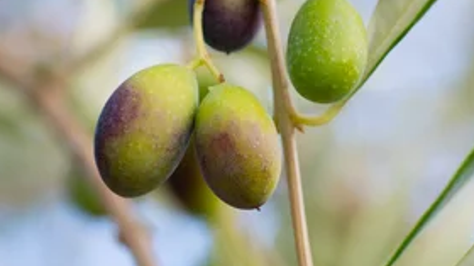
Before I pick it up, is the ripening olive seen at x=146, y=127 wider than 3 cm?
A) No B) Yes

A) No

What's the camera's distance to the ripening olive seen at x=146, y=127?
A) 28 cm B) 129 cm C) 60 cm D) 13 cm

A) 28 cm

